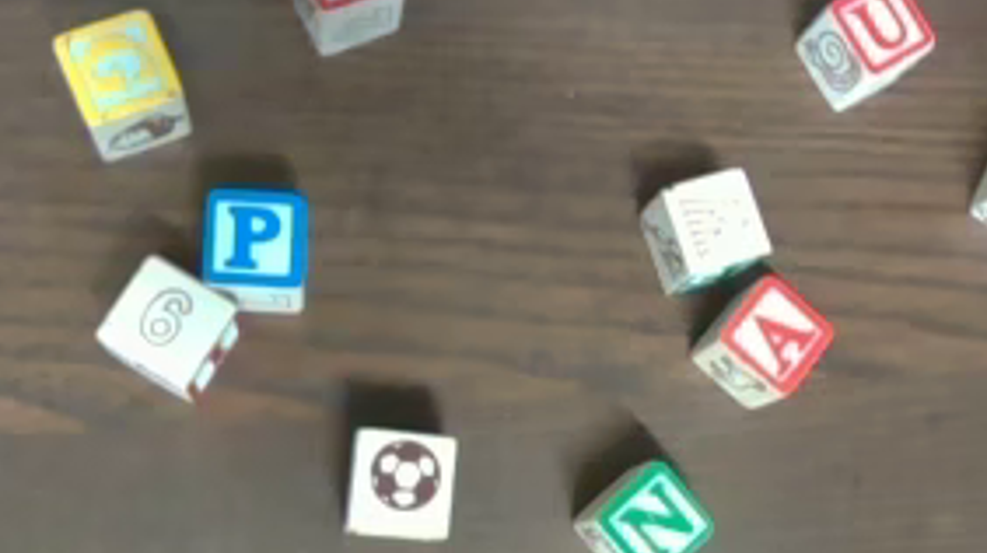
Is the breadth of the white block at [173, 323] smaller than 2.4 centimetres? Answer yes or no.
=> no
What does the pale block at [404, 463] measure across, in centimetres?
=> 3.0 centimetres
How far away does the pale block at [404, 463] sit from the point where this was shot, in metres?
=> 0.340 metres
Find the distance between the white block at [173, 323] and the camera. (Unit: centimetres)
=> 33.3 centimetres
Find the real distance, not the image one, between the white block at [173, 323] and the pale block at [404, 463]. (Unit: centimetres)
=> 7.9 centimetres
